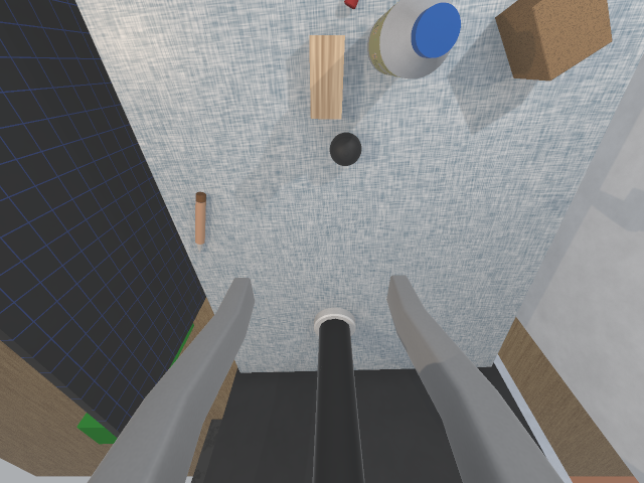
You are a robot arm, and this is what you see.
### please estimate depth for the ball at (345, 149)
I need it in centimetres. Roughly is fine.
34

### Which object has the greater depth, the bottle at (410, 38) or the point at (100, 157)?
point at (100, 157)

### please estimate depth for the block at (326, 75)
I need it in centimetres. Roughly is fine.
30

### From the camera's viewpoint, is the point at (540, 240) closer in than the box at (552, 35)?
No.

